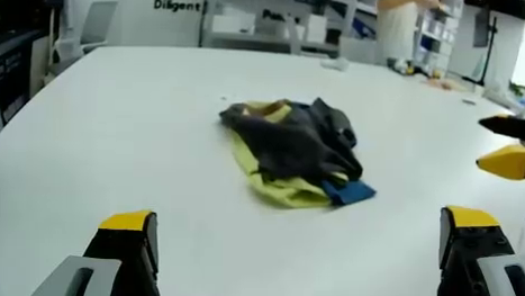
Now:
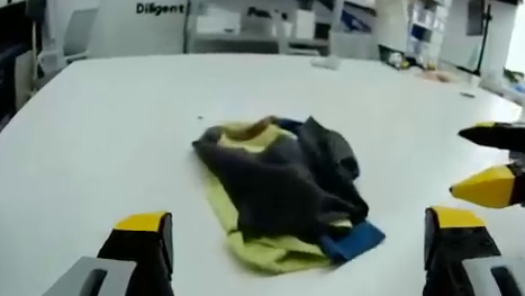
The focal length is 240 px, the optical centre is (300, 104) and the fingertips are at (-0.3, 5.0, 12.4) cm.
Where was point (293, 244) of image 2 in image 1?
[301, 185]
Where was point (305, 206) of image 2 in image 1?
[312, 156]
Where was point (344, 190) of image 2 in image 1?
[343, 151]
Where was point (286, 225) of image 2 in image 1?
[296, 170]
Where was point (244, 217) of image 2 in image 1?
[263, 163]
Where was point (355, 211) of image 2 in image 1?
[352, 169]
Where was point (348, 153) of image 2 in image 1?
[347, 125]
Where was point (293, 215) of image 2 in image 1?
[302, 163]
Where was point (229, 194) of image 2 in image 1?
[251, 148]
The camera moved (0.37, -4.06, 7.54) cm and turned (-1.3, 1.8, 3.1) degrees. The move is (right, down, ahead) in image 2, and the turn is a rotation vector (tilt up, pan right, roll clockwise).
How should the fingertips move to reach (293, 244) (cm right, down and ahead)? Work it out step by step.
In image 1: (301, 185)
Lens distortion: too large to triangulate
Estimated depth ≈ 18.9 cm
Right of the camera ≈ -0.6 cm
Down from the camera ≈ 12.6 cm
From the fingertips = (right, down, depth) − fingertips = (-0.6, 12.6, 18.9) − (-0.3, 5.0, 12.4) = (-0.3, 7.6, 6.5) cm
Between the fingers? no
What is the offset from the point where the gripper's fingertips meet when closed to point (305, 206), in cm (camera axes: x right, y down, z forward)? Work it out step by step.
In image 1: (312, 156)
Lens distortion: too large to triangulate
Estimated depth ≈ 20.5 cm
Right of the camera ≈ 0.4 cm
Down from the camera ≈ 9.3 cm
From the fingertips = (right, down, depth) − fingertips = (0.4, 9.3, 20.5) − (-0.3, 5.0, 12.4) = (0.7, 4.3, 8.1) cm
Between the fingers? no
